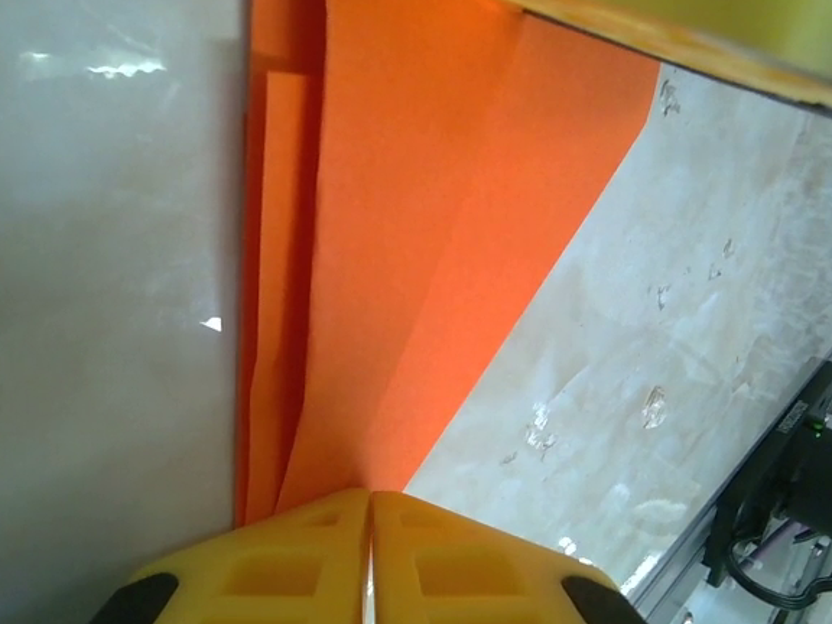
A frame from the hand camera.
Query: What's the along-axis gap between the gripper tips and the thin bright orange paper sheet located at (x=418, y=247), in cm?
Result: 1 centimetre.
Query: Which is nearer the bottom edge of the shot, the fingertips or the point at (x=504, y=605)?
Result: The point at (x=504, y=605) is nearer the bottom of the shot than the fingertips.
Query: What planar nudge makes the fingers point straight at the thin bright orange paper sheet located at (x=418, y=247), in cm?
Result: Approximately 1 centimetre to the right and 4 centimetres up.
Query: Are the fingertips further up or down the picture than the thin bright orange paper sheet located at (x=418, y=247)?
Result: In the picture, the fingertips appear further down.
